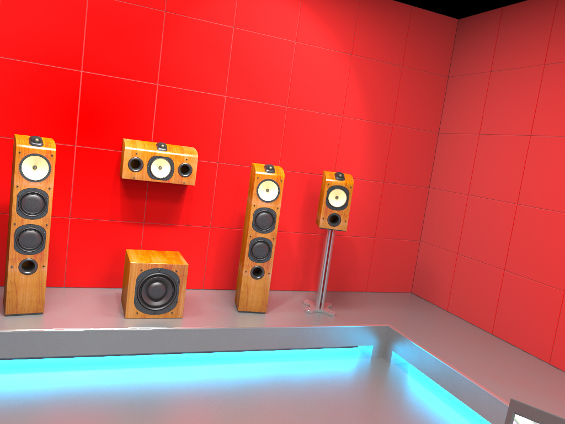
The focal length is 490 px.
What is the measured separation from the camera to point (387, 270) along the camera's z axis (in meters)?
4.47

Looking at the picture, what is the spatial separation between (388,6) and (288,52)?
0.98 meters

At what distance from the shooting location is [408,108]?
427 centimetres

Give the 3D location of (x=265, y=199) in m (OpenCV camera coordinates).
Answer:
(-0.12, -0.09, 3.35)

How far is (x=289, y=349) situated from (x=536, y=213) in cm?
199

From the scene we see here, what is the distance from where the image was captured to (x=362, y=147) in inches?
164

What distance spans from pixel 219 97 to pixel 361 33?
130 centimetres

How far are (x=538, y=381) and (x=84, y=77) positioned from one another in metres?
3.47

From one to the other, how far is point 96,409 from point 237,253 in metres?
1.69

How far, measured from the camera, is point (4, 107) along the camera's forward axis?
314cm

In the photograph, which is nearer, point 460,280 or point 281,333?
point 281,333

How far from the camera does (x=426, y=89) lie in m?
4.30

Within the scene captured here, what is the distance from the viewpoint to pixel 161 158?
131 inches

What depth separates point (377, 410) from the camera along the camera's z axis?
112 inches

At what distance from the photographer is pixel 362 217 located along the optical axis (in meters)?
4.28

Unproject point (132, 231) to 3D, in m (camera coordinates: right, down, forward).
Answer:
(-1.10, 0.14, 3.57)

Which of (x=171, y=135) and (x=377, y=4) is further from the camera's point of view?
(x=377, y=4)

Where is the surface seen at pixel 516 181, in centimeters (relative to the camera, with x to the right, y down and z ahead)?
(172, -23, 360)

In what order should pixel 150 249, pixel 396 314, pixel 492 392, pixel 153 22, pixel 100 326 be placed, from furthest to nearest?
pixel 396 314
pixel 150 249
pixel 153 22
pixel 100 326
pixel 492 392

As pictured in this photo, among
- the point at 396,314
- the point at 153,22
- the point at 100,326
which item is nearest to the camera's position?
the point at 100,326

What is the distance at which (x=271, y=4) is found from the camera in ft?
12.0

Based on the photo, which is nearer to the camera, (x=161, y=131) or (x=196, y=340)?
(x=196, y=340)

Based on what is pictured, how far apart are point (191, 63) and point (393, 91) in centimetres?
173
